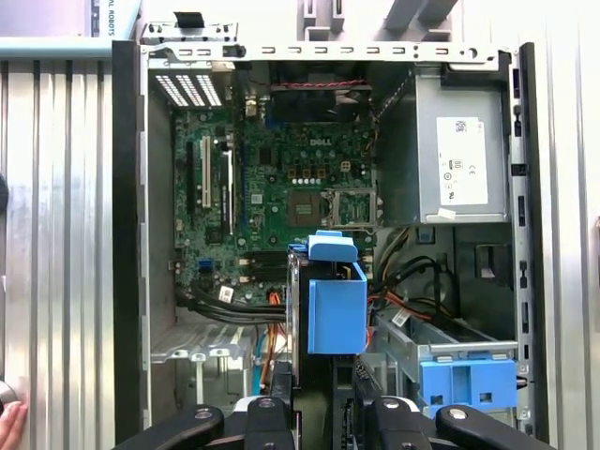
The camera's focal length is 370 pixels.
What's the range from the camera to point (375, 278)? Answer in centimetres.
46
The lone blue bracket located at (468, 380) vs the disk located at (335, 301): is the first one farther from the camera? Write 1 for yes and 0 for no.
1
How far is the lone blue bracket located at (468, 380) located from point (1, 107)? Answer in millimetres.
613
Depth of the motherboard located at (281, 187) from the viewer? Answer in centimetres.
46
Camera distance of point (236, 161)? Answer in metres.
0.40
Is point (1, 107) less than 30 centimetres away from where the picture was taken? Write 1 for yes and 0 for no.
0
